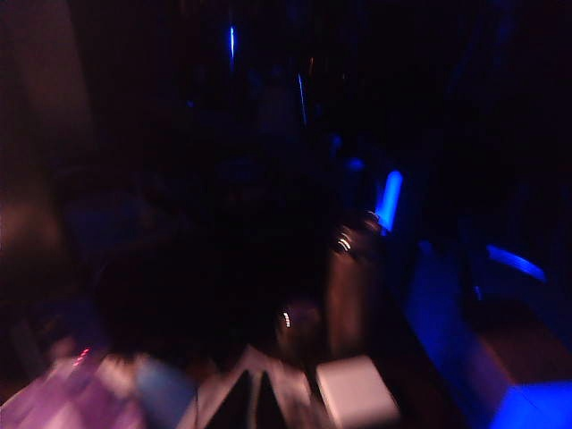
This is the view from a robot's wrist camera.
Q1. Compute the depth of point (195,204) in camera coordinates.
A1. ~32.5 inches.

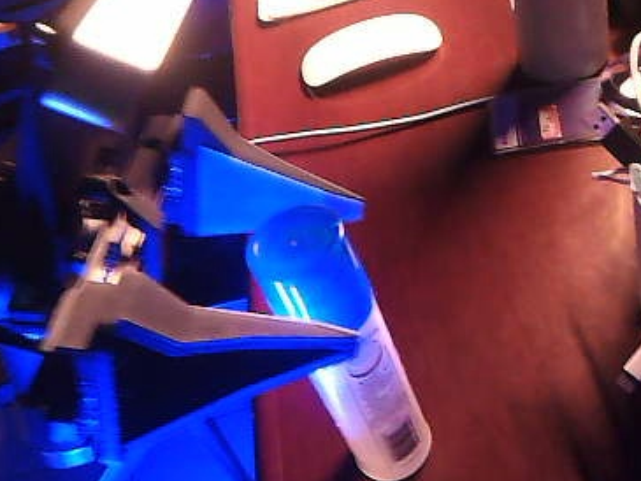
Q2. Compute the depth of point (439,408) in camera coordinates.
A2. ~15.7 inches.

